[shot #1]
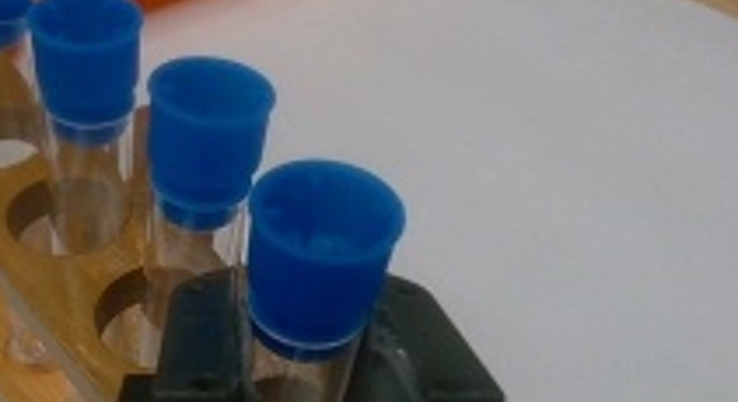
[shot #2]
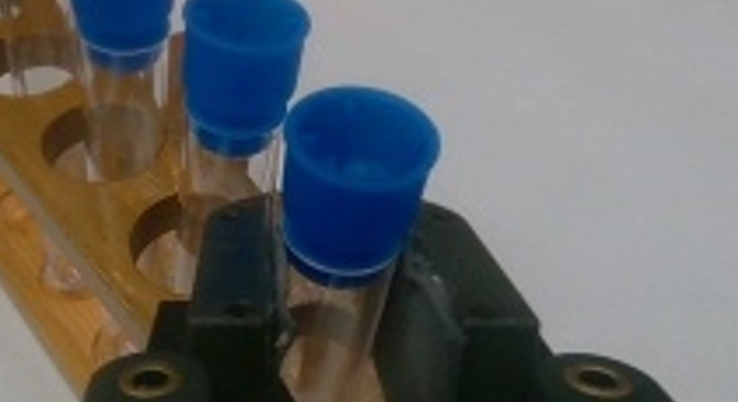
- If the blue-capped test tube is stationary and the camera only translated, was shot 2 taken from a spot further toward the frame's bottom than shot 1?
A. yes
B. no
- A
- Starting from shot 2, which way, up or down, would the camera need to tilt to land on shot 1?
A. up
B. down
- A
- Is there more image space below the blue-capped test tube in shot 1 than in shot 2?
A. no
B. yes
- A
